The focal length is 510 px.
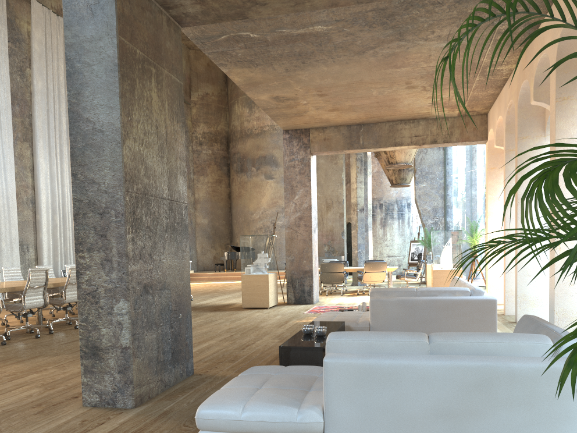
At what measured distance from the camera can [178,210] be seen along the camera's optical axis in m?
4.72

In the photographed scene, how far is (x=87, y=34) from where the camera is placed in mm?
3972

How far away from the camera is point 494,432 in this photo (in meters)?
2.27

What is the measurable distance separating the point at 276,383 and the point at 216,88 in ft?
85.9

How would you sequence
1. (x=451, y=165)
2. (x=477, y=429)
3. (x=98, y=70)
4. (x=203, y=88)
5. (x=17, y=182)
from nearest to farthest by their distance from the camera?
1. (x=477, y=429)
2. (x=98, y=70)
3. (x=17, y=182)
4. (x=451, y=165)
5. (x=203, y=88)

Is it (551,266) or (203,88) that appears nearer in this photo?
(551,266)

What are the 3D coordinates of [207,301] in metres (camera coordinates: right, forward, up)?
(-2.00, 12.52, -2.10)

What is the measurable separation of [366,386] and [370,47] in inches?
224

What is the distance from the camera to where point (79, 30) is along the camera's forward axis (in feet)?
13.1

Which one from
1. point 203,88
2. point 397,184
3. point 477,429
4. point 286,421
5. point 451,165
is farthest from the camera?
point 203,88

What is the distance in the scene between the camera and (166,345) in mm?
4288

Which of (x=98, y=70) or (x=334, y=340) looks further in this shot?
(x=98, y=70)

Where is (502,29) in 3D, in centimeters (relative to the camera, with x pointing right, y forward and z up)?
(266, 669, 230)

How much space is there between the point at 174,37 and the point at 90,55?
1.09 m

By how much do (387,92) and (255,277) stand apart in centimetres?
438

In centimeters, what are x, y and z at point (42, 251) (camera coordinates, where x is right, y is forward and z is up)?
(-725, 1508, -104)

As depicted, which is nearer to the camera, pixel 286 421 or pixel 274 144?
pixel 286 421

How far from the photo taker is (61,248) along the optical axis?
1588 cm

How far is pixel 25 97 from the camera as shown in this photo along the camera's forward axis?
15304mm

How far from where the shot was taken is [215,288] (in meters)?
17.3

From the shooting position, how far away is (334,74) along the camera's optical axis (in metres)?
8.14

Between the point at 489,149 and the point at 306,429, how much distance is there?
9427 mm

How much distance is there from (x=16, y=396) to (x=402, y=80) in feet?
23.0
